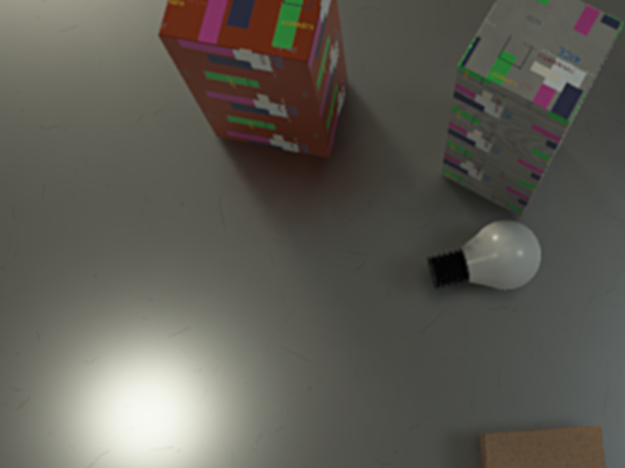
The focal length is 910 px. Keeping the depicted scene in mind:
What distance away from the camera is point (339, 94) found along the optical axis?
27.35 inches

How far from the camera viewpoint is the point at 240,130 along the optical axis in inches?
27.37

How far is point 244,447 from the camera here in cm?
66.8

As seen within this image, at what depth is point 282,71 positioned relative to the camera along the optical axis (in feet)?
1.841

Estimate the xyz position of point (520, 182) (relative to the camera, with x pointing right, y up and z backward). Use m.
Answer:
(0.144, 0.036, -0.619)

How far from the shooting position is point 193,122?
731 mm

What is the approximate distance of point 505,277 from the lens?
638mm

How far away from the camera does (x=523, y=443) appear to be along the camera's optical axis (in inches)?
24.45

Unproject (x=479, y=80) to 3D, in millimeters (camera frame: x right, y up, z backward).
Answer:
(94, 86, -504)

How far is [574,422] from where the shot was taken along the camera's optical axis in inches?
25.59

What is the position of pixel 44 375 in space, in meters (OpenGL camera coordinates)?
(-0.197, -0.105, -0.695)

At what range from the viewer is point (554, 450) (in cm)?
61.8
